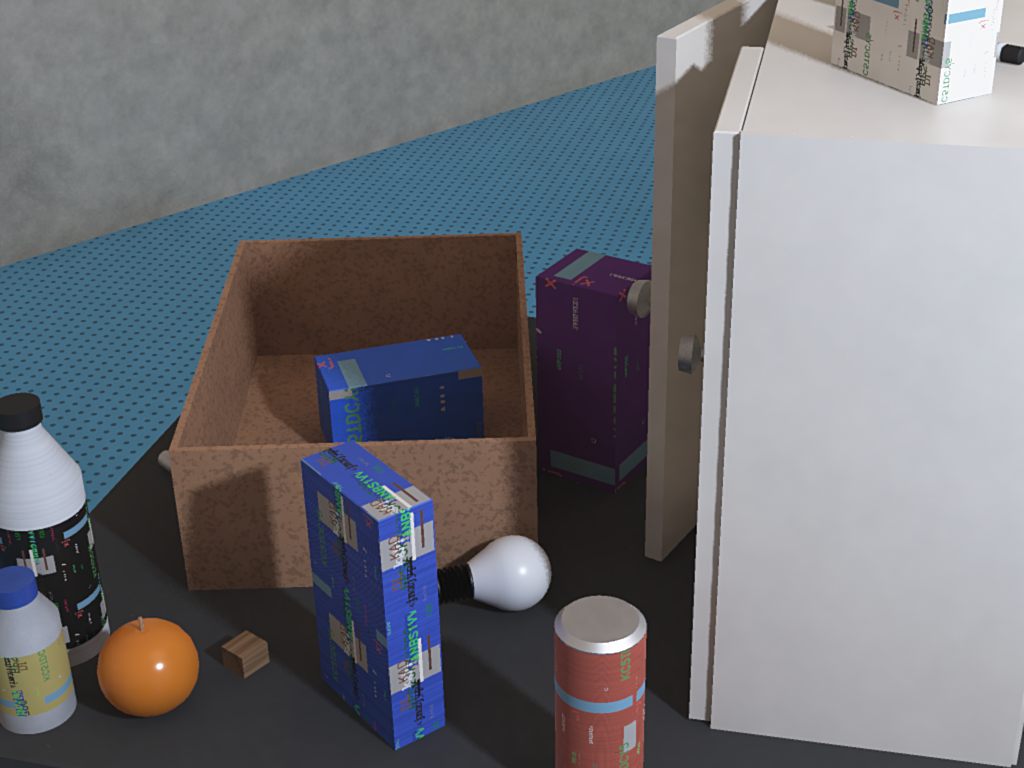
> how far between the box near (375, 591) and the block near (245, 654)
16.1 cm
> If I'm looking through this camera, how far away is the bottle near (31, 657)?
98.8 cm
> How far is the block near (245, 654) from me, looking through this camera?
105.6 cm
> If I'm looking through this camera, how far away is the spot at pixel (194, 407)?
116.6 cm
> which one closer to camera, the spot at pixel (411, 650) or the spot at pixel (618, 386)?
The spot at pixel (411, 650)
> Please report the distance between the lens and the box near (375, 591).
94.2 cm
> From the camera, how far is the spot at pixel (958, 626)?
92.7 cm
